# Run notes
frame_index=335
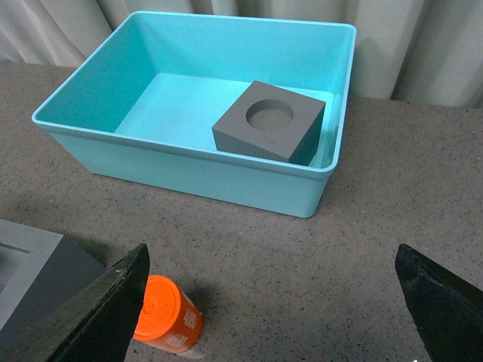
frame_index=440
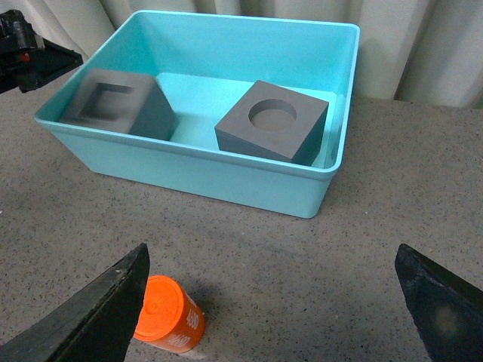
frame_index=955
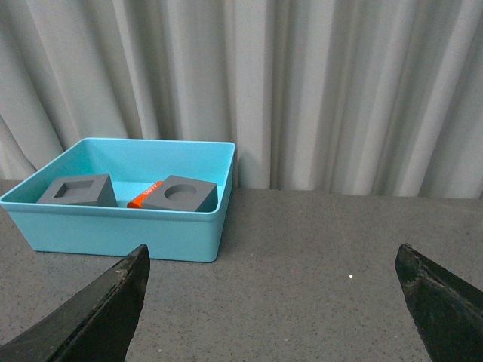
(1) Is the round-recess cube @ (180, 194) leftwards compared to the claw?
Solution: yep
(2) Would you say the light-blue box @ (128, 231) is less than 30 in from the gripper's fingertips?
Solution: yep
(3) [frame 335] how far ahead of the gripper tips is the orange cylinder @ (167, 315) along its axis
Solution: 2.3 in along the approach axis.
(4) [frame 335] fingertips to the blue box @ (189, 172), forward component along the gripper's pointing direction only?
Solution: 7.8 in forward.
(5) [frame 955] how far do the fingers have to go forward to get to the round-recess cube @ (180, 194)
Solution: The round-recess cube @ (180, 194): 13.4 in.
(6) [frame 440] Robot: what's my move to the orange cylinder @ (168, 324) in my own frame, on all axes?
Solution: 2.3 in to the left, 4.6 in down and 2.1 in forward in the gripper frame.
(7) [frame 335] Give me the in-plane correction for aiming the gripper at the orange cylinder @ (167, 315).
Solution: Correction is 2.4 in to the left and 4.5 in down.
